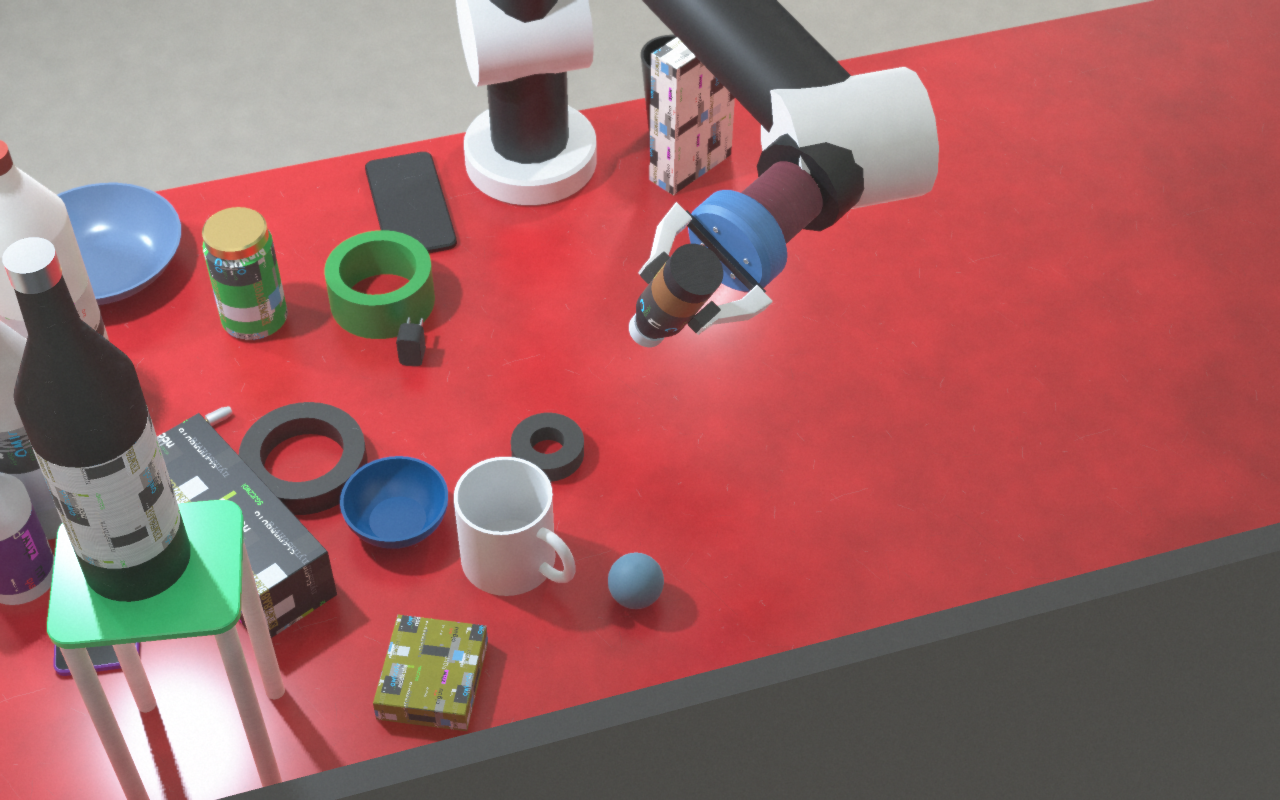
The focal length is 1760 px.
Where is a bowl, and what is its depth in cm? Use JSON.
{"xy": [394, 501], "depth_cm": 159.6}
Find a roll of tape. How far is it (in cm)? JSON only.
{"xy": [302, 424], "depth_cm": 164.1}
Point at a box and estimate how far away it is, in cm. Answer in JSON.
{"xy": [431, 673], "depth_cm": 145.1}
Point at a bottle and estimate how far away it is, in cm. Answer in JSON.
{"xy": [93, 438], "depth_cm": 109.9}
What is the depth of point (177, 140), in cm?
331.0
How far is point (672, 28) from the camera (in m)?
1.50
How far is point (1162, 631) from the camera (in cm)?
117.0
